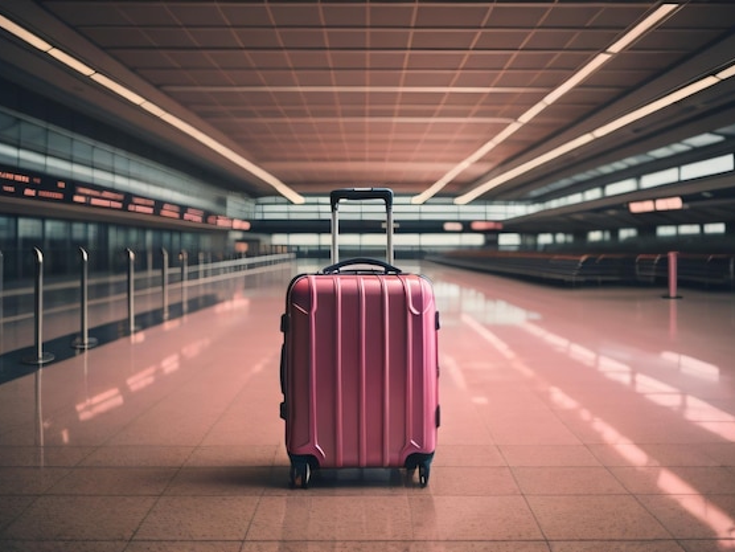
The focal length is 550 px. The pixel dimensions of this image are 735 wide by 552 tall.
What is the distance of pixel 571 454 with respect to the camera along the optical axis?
306cm

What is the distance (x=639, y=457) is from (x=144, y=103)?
1415 cm

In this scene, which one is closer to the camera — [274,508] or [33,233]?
[274,508]

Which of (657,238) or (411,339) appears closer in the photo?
(411,339)

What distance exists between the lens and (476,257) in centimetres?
3074

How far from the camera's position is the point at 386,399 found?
8.62 feet

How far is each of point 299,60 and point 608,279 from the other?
11137 mm

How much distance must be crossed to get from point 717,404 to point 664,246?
68.5 feet

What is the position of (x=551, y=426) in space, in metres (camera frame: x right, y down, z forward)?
(1.20, 0.98, 3.56)

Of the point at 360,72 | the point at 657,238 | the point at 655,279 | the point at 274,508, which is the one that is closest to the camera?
the point at 274,508

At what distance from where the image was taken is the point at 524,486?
2647 mm

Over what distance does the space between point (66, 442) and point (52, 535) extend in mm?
1222

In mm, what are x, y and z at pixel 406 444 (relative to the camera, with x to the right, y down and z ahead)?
(189, 808, 2658)

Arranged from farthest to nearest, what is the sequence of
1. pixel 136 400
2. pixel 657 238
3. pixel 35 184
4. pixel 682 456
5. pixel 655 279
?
pixel 657 238, pixel 655 279, pixel 35 184, pixel 136 400, pixel 682 456

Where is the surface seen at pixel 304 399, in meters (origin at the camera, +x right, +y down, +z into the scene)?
(-0.30, 0.58, 2.63)

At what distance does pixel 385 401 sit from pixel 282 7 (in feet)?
25.9

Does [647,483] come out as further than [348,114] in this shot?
No

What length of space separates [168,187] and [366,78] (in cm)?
1726

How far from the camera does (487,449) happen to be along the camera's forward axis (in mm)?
3161

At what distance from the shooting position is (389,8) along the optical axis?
8.72 metres

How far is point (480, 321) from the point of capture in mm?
8950

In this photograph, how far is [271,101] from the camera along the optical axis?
14422mm

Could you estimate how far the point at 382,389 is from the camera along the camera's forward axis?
104 inches
